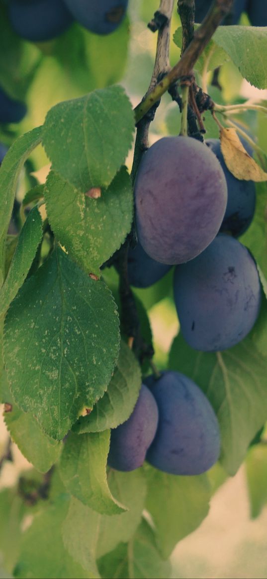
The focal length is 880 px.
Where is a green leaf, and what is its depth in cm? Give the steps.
Location: (59, 343)
Edges: (52, 437), (63, 251)
Size in pixels = √((63 − 52)² + (437 − 251)²) = 186 px
Physical size ≈ 6.4 cm
Distance = focal length × physical size / size in pixels = 880 × 6.4 / 186 = 30.3 cm
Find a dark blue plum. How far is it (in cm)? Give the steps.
Location: (178, 199)
Edges: (171, 264), (184, 136)
Size in pixels = √((184 − 171)² + (264 − 136)²) = 129 px
Physical size ≈ 4.2 cm
Distance = focal length × physical size / size in pixels = 880 × 4.2 / 129 = 28.7 cm
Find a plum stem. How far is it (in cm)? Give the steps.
Location: (184, 110)
Edges: (183, 136), (185, 84)
Size in pixels = √((185 − 183)² + (136 − 84)²) = 52 px
Physical size ≈ 1.7 cm
Distance = focal length × physical size / size in pixels = 880 × 1.7 / 52 = 28.8 cm
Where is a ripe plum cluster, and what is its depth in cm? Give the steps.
Location: (200, 293)
Edges: (172, 472), (200, 143)
Size in pixels = √((200 − 172)² + (472 − 143)²) = 330 px
Physical size ≈ 13.3 cm
Distance = focal length × physical size / size in pixels = 880 × 13.3 / 330 = 35.5 cm
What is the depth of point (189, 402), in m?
0.384
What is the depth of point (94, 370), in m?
0.303
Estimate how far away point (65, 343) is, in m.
0.301
